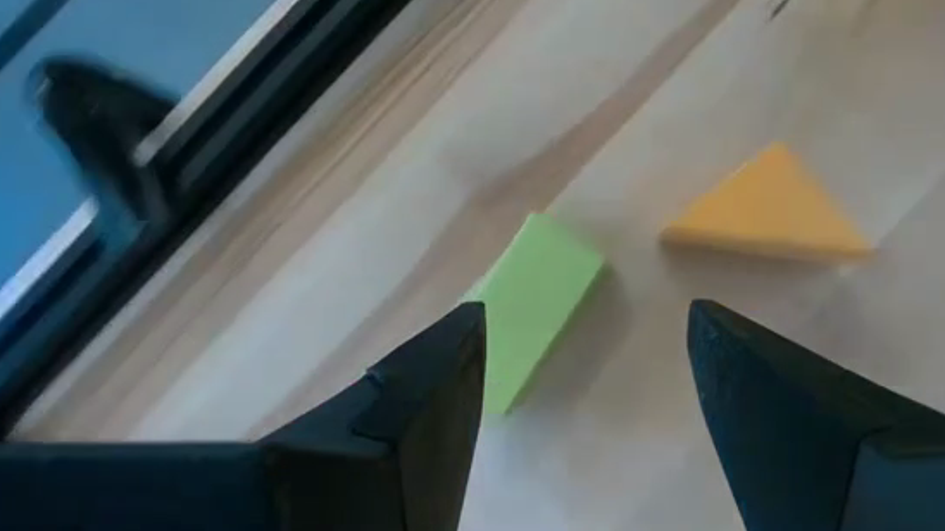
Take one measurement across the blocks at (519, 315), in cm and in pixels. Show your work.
Actual span ≈ 3.3 cm
Edges: (474, 286), (558, 340)
Span in the image = sqrt((558 - 474)^2 + (340 - 286)^2) = 100 px
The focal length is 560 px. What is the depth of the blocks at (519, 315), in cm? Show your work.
Distance from the camera = focal length * actual span / span in the image = 560 * 3.3 / 100 = 18.5 cm
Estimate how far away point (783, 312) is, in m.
0.18
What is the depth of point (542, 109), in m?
0.20
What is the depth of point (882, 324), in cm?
17.5
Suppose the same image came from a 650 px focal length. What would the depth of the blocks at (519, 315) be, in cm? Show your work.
Distance from the camera = focal length * actual span / span in the image = 650 * 3.3 / 100 = 21.4 cm
